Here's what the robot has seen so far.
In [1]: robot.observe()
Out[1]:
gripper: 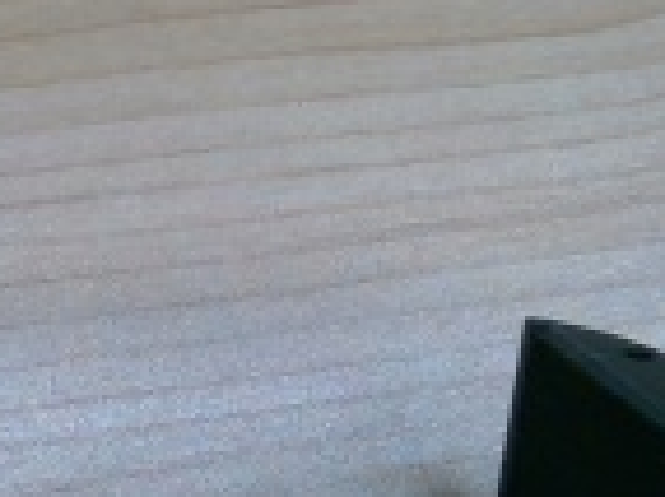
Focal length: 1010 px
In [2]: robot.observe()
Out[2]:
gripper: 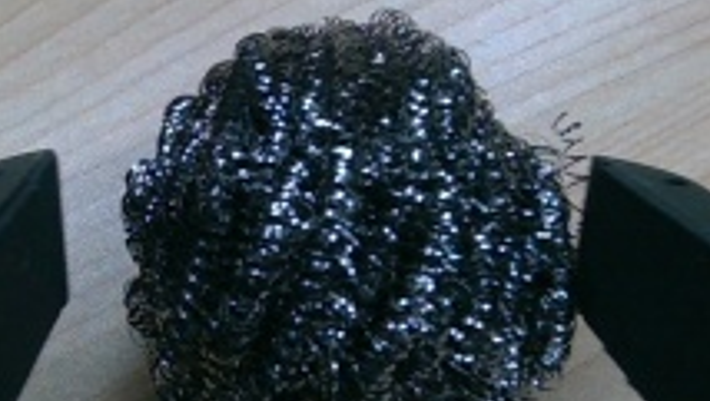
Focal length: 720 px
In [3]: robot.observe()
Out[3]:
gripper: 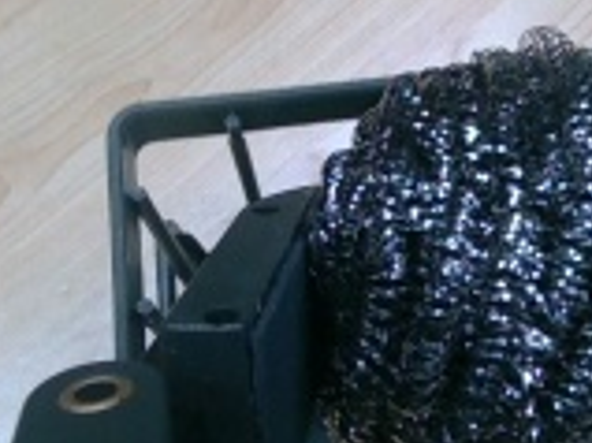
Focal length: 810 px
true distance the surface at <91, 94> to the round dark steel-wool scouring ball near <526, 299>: 21 cm.
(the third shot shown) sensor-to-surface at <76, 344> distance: 24 cm.
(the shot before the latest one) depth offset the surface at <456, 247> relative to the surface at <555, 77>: -7 cm.
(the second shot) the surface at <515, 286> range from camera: 8 cm.
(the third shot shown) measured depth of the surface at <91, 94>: 27 cm.
